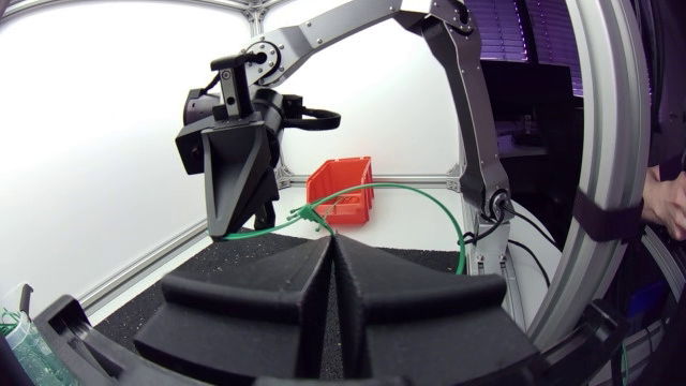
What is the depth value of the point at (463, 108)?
roughly 0.280 m

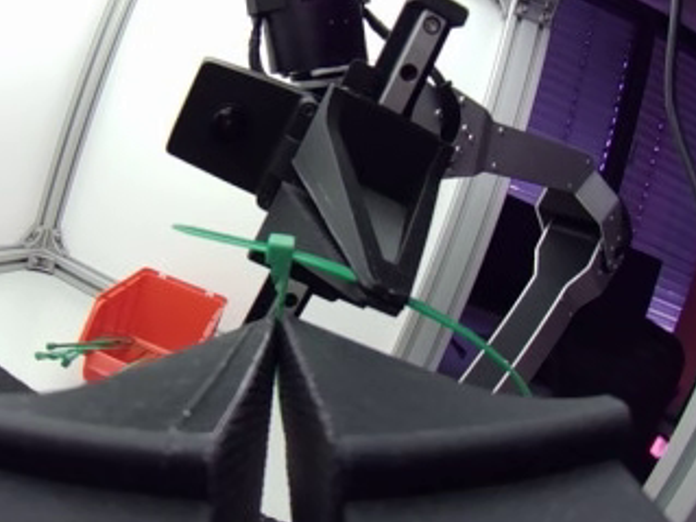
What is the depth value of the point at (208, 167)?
roughly 0.195 m

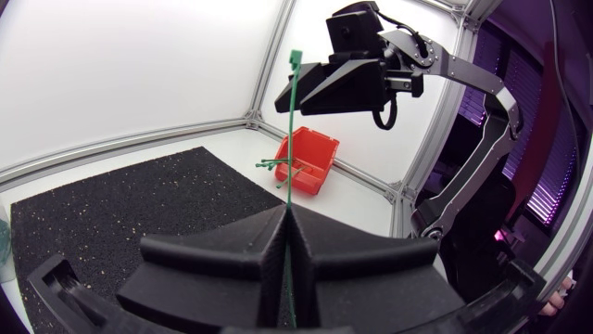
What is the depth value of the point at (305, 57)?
roughly 0.795 m

